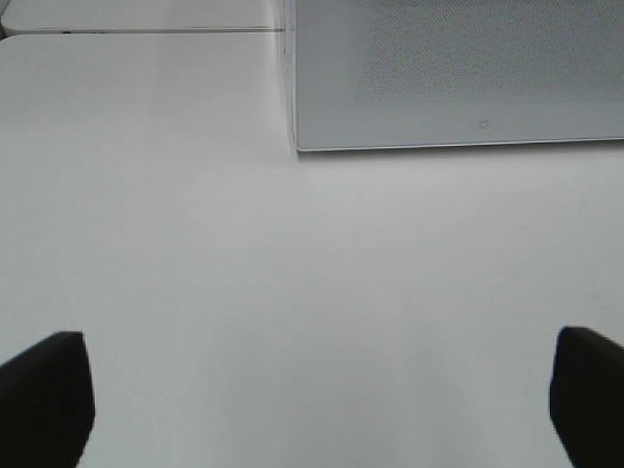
### Identify the one closer to the camera: the spot at pixel (563,402) or the spot at pixel (373,360).
The spot at pixel (563,402)

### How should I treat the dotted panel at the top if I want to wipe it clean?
Gently, with a soft cloth.

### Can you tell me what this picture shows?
A bare, pale, smooth surface with a grey dotted panel at the upper right and two dark gripper tips at the lower corners.

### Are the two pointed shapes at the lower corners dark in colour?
Yes, they're black.

### closer to camera: the spot at pixel (504,341) or the spot at pixel (5,148)?
The spot at pixel (504,341)

